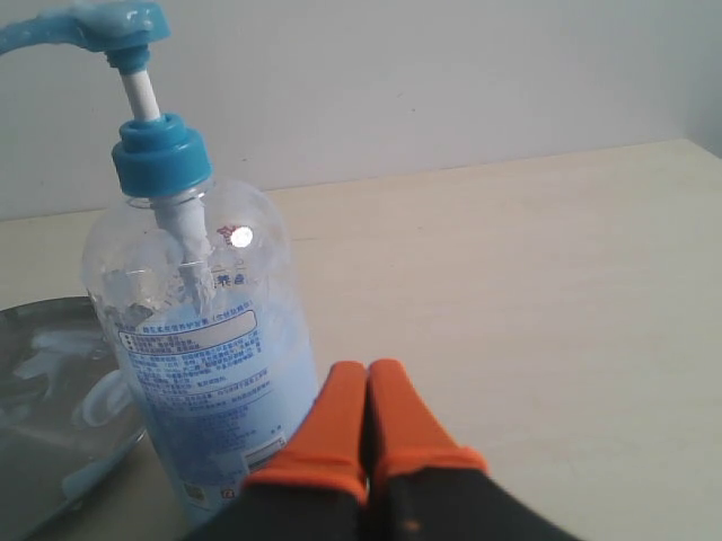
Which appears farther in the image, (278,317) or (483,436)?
(483,436)

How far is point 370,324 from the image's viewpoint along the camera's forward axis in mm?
449

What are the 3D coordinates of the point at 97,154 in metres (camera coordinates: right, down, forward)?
(-0.314, -0.114, 0.673)

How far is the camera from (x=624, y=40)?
62.0cm

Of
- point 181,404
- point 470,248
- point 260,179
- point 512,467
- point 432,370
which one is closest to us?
point 181,404

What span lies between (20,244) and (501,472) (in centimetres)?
59.0

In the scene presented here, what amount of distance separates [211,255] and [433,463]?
0.162 meters

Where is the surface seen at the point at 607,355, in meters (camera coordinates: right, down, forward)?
(0.174, 0.074, 0.392)

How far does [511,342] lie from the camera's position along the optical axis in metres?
0.414

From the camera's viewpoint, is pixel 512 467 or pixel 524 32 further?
pixel 524 32

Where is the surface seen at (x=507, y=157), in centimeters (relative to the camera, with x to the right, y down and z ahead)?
(18.4, -11.5, 69.3)

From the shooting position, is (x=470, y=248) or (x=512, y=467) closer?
(x=512, y=467)

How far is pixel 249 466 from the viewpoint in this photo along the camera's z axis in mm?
258

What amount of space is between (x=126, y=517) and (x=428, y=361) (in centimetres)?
21.4

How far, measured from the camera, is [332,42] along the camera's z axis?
608mm

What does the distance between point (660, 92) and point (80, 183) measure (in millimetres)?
704

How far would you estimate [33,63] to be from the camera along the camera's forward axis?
24.09 inches

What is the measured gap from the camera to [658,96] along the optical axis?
0.659 metres

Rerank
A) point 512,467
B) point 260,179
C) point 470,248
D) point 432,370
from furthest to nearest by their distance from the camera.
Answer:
point 260,179
point 470,248
point 432,370
point 512,467

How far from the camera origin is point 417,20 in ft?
1.968

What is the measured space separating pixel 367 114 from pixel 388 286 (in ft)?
0.832

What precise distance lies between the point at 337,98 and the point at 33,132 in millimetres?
358

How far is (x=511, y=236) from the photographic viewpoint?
1.784 ft
